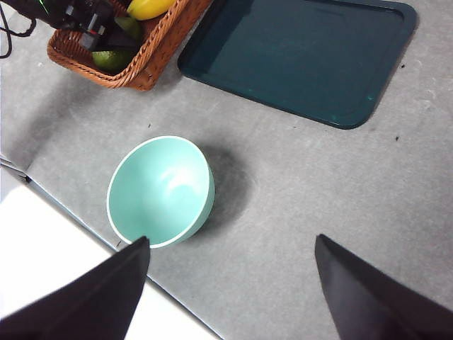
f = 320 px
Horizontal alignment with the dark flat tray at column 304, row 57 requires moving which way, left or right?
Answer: right
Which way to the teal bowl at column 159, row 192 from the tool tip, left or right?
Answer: left
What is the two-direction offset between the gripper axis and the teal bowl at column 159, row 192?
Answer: left by 88 mm; down by 93 mm
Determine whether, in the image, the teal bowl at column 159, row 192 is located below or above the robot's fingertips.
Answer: above
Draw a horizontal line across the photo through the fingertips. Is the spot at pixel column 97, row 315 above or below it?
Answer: below
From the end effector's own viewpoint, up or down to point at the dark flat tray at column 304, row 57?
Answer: up
